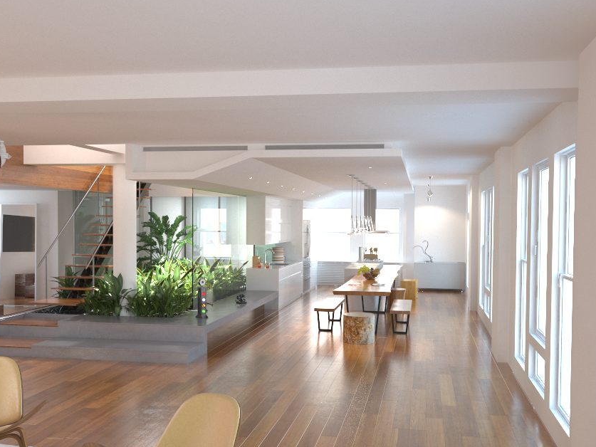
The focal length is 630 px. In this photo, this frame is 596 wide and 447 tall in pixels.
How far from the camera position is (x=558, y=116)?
503 cm

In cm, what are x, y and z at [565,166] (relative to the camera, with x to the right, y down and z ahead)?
(221, -47, 514)

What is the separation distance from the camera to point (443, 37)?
356 centimetres

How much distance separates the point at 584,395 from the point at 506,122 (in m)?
3.05

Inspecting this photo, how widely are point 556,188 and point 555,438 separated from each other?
203 cm

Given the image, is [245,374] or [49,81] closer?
[49,81]

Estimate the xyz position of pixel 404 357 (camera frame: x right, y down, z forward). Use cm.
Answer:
(138, 174, 810)

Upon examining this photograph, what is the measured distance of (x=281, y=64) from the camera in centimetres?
423

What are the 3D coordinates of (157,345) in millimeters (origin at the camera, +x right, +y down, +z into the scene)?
(-1796, 1567, 8127)

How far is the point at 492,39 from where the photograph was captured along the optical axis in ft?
11.7

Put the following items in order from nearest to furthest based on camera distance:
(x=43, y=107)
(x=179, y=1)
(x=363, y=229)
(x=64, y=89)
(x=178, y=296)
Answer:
(x=179, y=1) < (x=64, y=89) < (x=43, y=107) < (x=178, y=296) < (x=363, y=229)

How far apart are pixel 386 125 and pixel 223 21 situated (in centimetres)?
313

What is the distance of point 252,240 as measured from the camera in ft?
41.6

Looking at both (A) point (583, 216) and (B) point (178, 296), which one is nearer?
(A) point (583, 216)

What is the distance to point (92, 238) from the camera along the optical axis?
459 inches

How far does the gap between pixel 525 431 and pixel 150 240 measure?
8940 millimetres

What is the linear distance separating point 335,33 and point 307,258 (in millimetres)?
12185

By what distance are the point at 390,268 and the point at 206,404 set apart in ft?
35.6

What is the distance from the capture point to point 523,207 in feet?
23.5

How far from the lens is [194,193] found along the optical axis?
9883mm

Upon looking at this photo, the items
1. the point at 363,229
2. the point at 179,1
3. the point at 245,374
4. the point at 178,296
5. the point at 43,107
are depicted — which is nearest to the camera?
the point at 179,1

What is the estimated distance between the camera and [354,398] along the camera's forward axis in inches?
244
